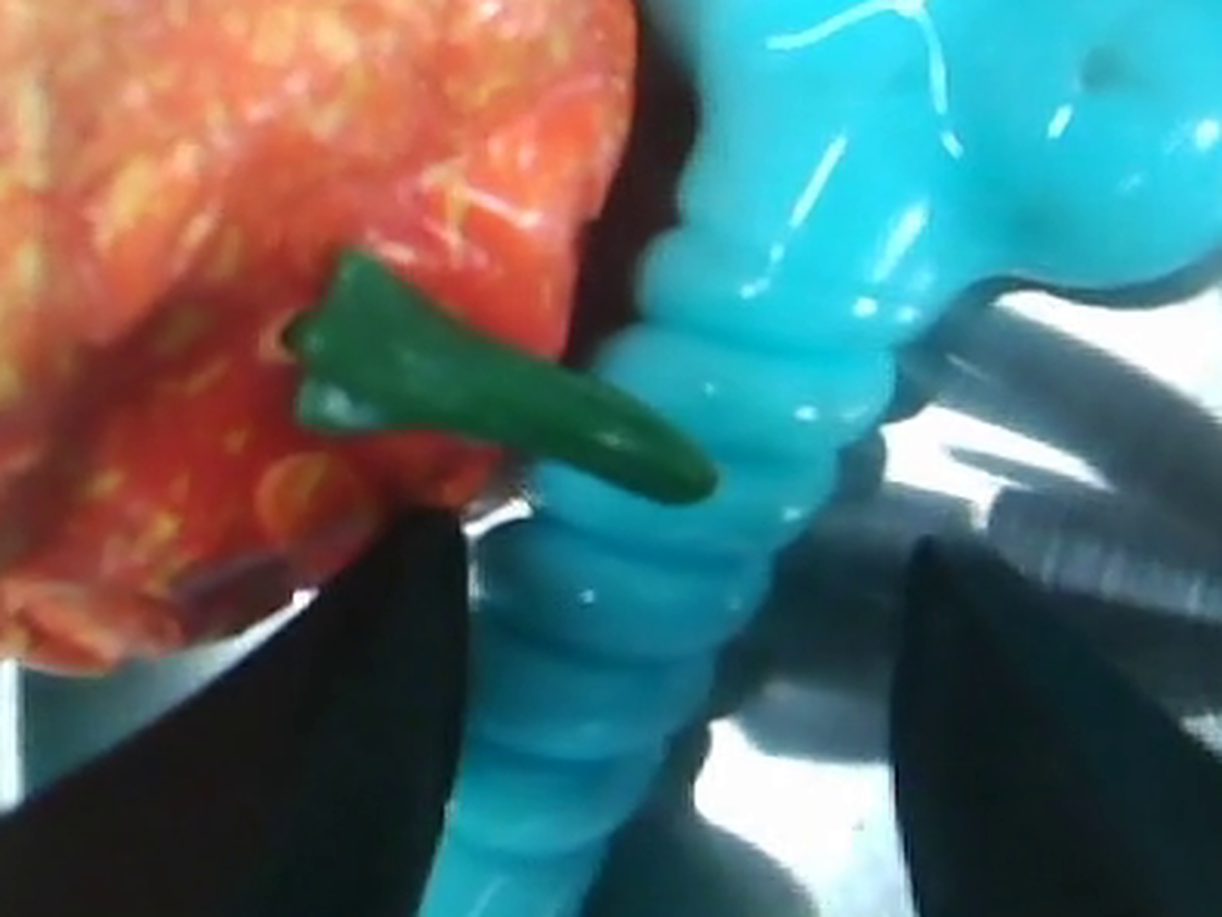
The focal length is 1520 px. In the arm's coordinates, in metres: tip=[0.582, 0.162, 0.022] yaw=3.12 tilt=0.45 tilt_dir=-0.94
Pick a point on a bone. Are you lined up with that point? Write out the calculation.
Bone: at (745, 375)
Going straight down, the gripper lands at: (670, 682)
Gap right in the picture ~ 0.007 m
Gap up in the picture ~ 0.025 m
Picture right, in the arm's axes = (cos(yaw), sin(yaw)) = (cos(3.12), sin(3.12)) = (-1.000, 0.022)
Picture up, in the arm's axes = (-sin(yaw), cos(yaw)) = (-0.022, -1.000)
Move = gap right * picture right + gap up * picture up = 0.007 * (-1.000, 0.022) + 0.025 * (-0.022, -1.000) = (-0.008, -0.025) m
Target = tip + move = (0.582, 0.162) + (-0.008, -0.025) = (0.574, 0.137) m
Length of the move = sqrt((-0.008)**2 + (-0.025)**2) = 0.026 m
Lined up (within 0.02 m)? 0.026 >= 0.02, so no
